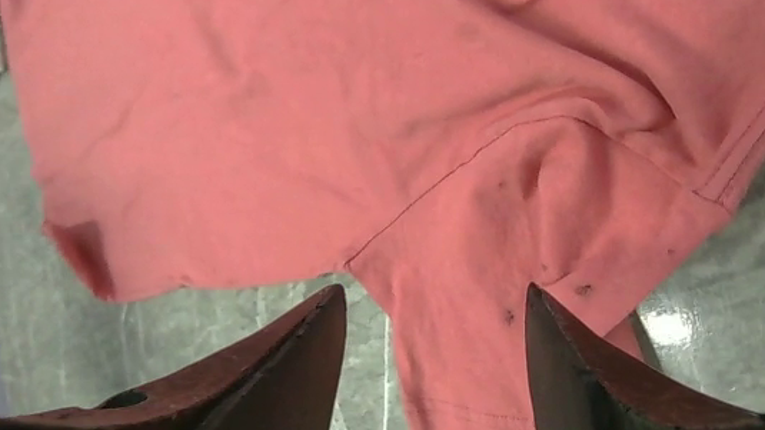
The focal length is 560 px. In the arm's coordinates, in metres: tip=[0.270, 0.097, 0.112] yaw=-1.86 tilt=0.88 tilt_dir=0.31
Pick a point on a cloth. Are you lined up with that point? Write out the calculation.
Cloth: pixel (446, 96)
Going straight down, the gripper lands at: (584, 237)
Error right in the image ≈ -0.068 m
Error up in the image ≈ 0.059 m
Image right, in the arm's axes = (cos(yaw), sin(yaw)) = (cos(-1.86), sin(-1.86)) = (-0.285, -0.958)
Image up, in the arm's axes = (-sin(yaw), cos(yaw)) = (0.958, -0.285)
Move = error right × image right + error up × image up = -0.068 × (-0.285, -0.958) + 0.059 × (0.958, -0.285) = (0.076, 0.048) m
New position = tip + move = (0.270, 0.097) + (0.076, 0.048) = (0.346, 0.145) m
Distance to move = √(0.076² + 0.048²) = 0.090 m
Lined up (within 0.02 m)? 0.090 ≥ 0.02, so no
